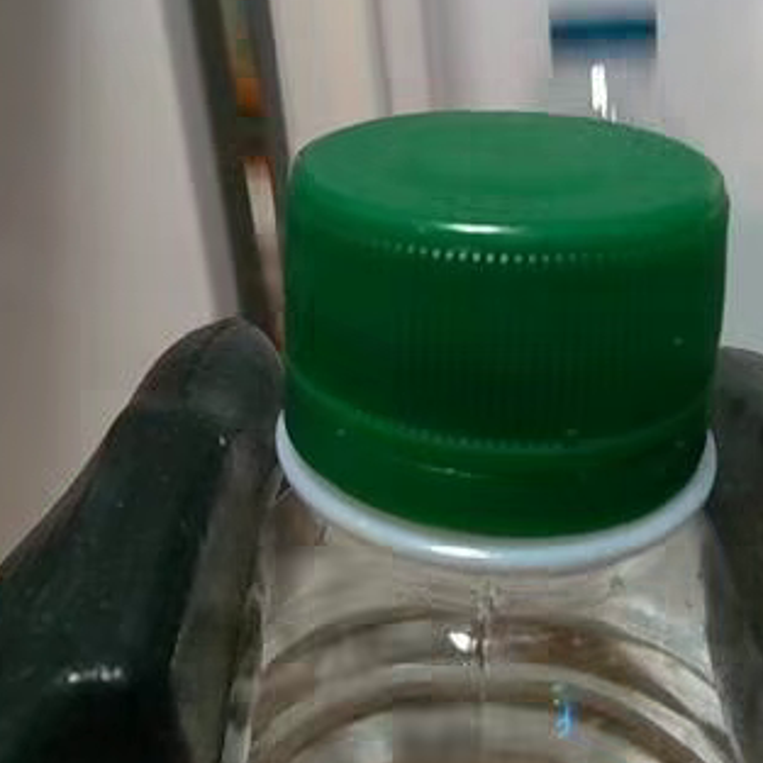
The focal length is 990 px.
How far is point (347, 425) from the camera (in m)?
0.07
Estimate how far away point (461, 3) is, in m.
0.31
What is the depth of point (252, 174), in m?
0.35
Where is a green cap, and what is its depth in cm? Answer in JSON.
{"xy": [503, 279], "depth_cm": 5.8}
